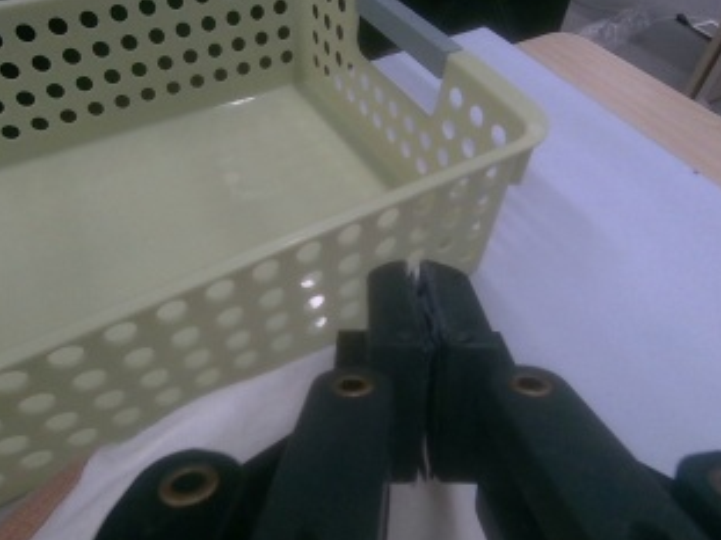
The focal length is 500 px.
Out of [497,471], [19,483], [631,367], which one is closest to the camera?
[497,471]

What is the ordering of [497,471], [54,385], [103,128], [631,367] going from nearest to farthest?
1. [497,471]
2. [54,385]
3. [631,367]
4. [103,128]

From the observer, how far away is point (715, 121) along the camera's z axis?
0.355m

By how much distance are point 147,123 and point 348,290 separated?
198 millimetres

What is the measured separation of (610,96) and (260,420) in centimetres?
34.4

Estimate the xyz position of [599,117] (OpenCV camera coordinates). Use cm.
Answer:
(15.5, -9.9, 32.3)

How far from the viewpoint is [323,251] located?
0.541 ft

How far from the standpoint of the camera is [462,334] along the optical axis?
0.082m

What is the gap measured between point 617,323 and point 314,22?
0.242 m

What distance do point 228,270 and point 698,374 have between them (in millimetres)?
198

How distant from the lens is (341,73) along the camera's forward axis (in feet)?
0.980

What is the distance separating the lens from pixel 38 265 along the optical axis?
0.247 m

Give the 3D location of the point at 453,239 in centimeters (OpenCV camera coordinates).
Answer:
(3.8, -1.2, 20.6)

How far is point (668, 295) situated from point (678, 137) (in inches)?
6.49

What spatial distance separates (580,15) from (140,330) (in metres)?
2.070

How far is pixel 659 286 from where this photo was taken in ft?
0.784

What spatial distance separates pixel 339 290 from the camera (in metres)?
0.189

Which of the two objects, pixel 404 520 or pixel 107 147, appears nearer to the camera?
pixel 404 520

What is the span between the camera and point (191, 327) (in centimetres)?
15.9

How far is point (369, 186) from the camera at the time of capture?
0.925ft

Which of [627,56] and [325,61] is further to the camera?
[627,56]

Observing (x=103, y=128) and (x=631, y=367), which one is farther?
(x=103, y=128)

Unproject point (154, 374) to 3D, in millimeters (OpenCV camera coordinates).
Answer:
(-68, 35, 167)
